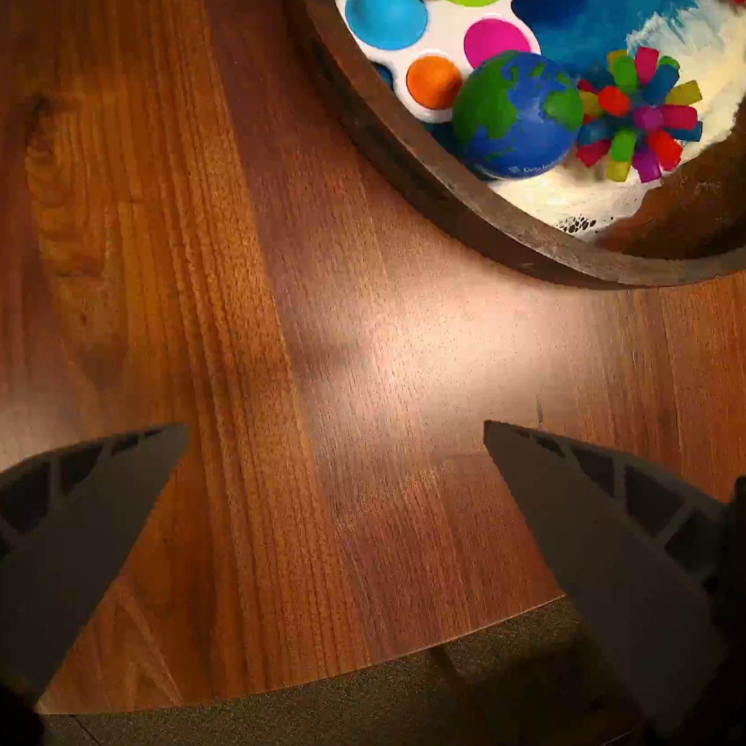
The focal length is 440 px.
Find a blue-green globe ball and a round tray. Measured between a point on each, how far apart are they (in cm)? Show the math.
Blue-green globe ball: pixel (519, 105), depth ≈ 19.1 cm
Round tray: pixel (692, 233), depth ≈ 26.4 cm
Difference across the image ≈ 15.9 cm
Depth difference = 26.4 − 19.1 = 7.3 cm
Straight-line distance = √(difference across the image² + depth difference²) = √(15.9² + 7.3²) = 17.5 cm
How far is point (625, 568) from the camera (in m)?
0.06
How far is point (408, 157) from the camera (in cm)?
21.7
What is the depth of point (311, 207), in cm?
25.6
